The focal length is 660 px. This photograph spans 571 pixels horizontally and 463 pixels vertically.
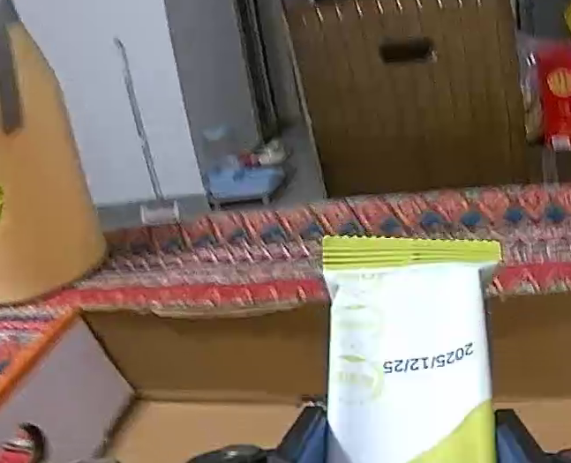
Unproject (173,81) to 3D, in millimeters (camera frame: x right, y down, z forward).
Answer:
(-502, -649, 2798)

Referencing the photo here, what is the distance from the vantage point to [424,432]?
12.7 cm

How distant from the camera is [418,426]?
5.07 inches

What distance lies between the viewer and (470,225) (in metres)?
0.536

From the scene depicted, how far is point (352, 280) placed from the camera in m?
0.170

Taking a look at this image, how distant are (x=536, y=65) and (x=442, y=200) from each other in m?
1.355

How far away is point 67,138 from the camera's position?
605 millimetres

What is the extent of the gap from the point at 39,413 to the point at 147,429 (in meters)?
0.070

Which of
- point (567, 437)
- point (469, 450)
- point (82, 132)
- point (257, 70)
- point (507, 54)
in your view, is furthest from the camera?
point (257, 70)

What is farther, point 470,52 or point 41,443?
point 470,52

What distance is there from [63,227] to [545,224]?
1.425 feet

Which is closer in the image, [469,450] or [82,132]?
[469,450]

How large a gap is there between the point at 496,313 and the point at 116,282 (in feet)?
1.250

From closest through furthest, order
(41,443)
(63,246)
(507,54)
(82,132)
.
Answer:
(41,443)
(63,246)
(507,54)
(82,132)

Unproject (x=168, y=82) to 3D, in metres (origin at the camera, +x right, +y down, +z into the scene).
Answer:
(-0.527, -0.649, 2.810)

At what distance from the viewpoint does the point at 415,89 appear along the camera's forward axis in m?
1.087

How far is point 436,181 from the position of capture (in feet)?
3.722

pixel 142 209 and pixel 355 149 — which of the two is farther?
pixel 142 209

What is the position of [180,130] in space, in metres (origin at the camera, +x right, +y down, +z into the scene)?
(-0.475, -0.449, 2.886)

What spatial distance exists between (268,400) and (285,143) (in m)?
3.332

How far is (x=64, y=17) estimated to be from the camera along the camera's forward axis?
9.151 ft

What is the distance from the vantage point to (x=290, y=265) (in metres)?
0.545

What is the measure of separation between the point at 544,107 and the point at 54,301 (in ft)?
4.856
